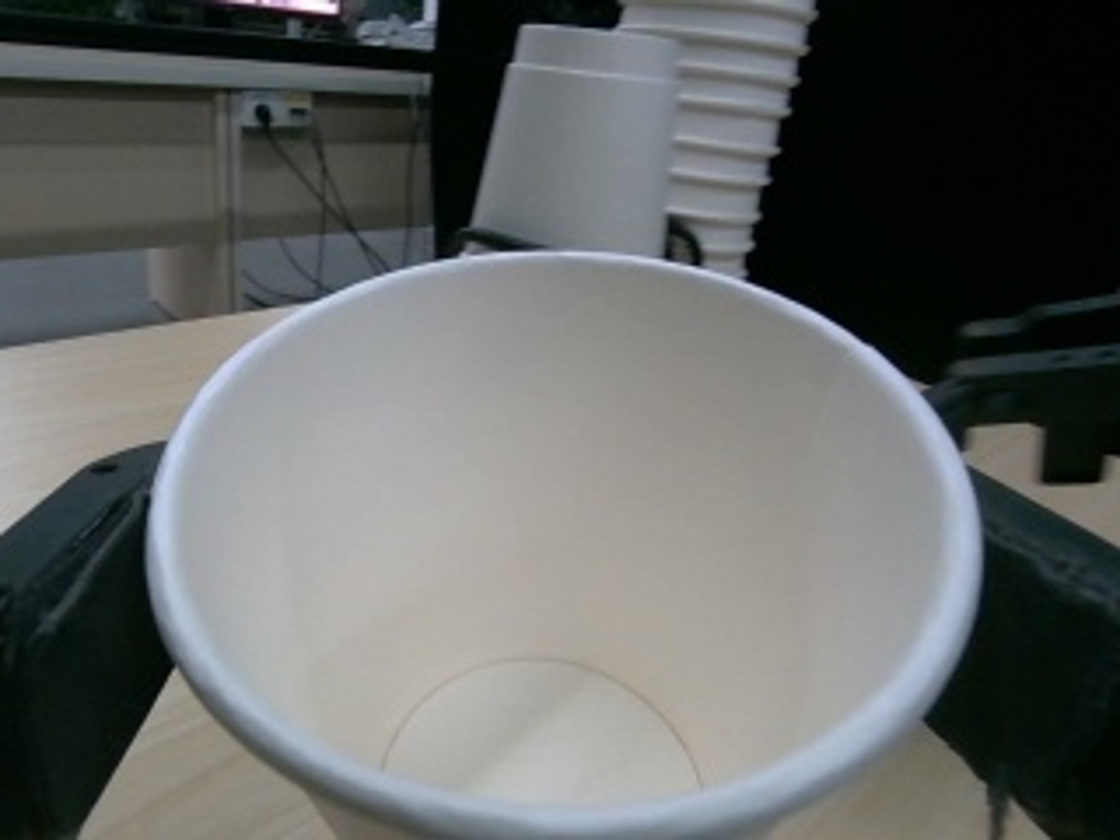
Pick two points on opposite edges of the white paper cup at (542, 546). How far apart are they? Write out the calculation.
Physical span ~ 7.0 cm
Edge pixels: (148, 546), (978, 546)
Span in pixels = 978 - 148 = 830 px
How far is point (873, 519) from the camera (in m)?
0.075
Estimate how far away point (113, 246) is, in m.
1.689
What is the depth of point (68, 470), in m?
0.349
